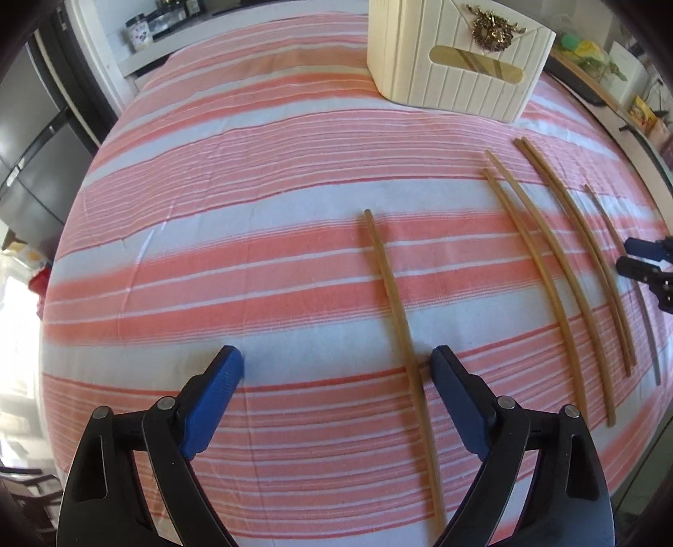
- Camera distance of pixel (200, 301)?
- 0.123 meters.
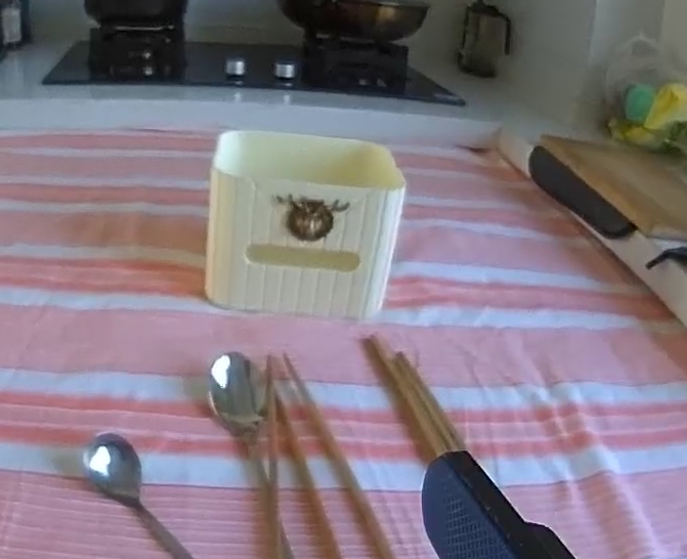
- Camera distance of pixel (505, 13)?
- 1.408 meters.
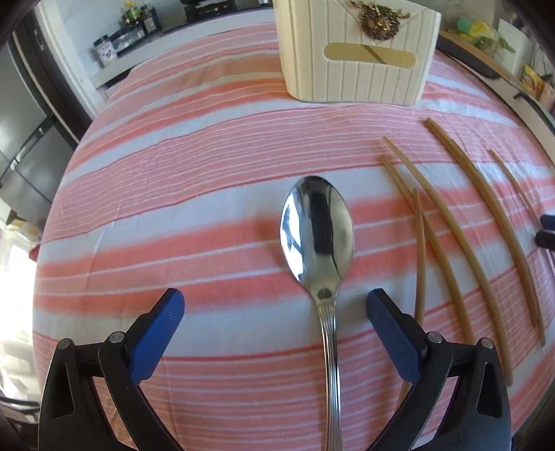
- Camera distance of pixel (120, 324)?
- 0.108 meters.
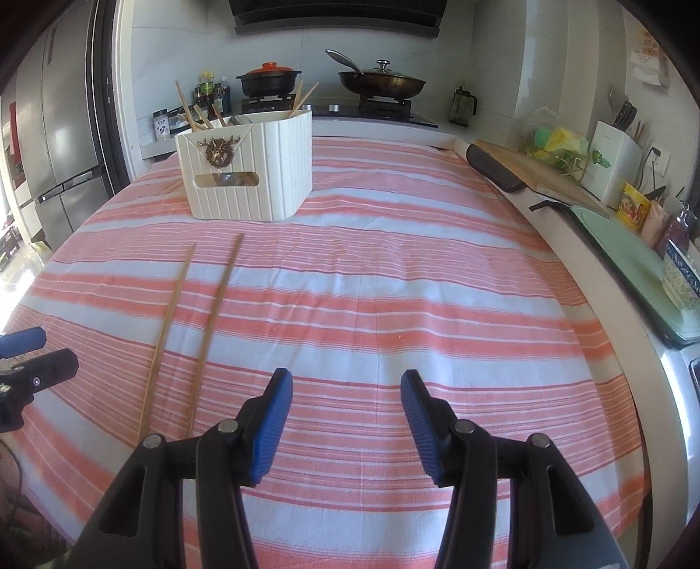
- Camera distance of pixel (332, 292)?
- 0.231 meters.
